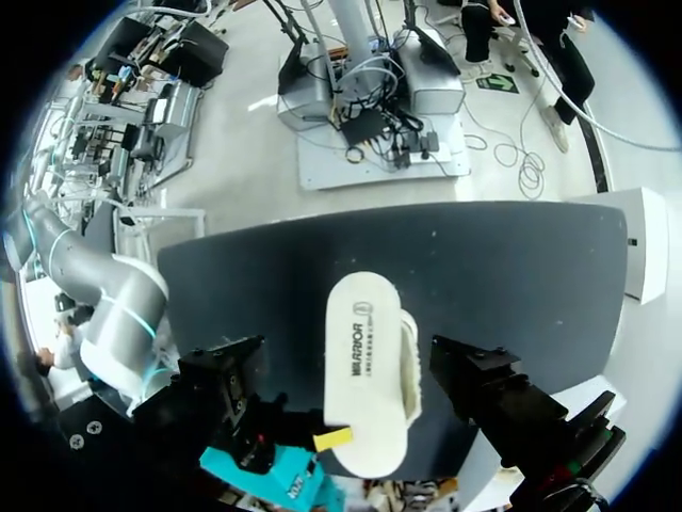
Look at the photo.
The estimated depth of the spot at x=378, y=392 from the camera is 18 cm.
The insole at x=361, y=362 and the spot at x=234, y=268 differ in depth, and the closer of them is the insole at x=361, y=362.
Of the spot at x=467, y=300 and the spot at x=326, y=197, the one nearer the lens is the spot at x=467, y=300.
